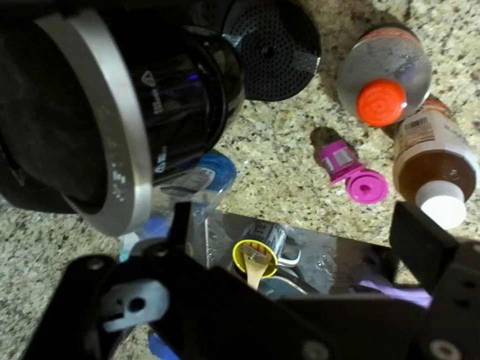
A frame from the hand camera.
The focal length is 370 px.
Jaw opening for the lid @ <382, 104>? Roughly 3.0 centimeters.
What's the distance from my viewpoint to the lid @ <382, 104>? Roughly 24.1 centimeters.
